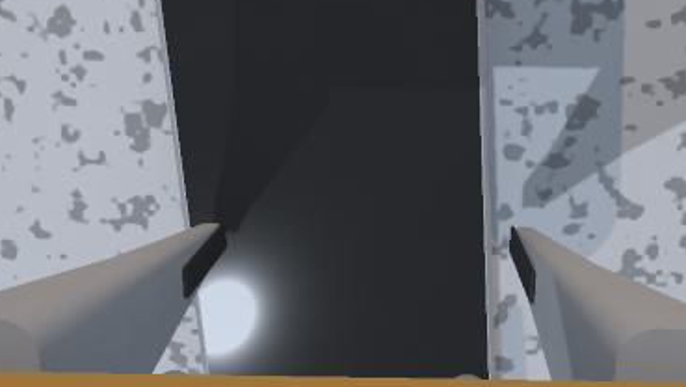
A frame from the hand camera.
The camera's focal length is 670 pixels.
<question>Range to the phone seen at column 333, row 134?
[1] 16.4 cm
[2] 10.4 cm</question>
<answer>1</answer>
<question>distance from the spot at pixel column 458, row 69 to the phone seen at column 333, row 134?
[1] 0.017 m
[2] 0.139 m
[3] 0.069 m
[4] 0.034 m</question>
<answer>4</answer>
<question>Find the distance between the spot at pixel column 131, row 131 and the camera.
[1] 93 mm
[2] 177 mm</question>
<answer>2</answer>
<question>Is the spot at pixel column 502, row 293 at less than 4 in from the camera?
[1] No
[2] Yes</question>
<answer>1</answer>
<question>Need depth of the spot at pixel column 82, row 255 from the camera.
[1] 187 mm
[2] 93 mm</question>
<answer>1</answer>
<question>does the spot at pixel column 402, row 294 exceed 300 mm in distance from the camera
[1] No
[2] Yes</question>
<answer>1</answer>
